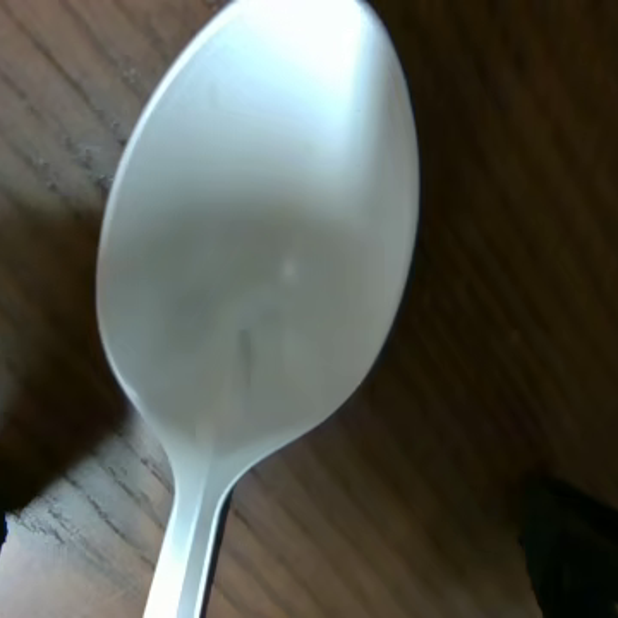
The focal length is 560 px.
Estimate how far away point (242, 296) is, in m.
0.07
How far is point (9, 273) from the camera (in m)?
0.08
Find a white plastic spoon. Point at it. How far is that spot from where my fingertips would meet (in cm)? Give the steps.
Where the fingertips would meet: pixel (249, 507), depth ≈ 9.5 cm
White plastic spoon: pixel (260, 222), depth ≈ 7.0 cm
Ahead = object depth - fingertip depth = 7.0 - 9.5 = -2.5 cm
Right of the fingertips ≈ 0.2 cm
Down from the fingertips ≈ -4.5 cm
Total distance = sqrt(ahead^2 + right^2 + down^2) = sqrt((-2.5)^2 + 0.2^2 + (-4.5)^2) = 5.2 cm
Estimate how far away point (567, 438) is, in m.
0.09
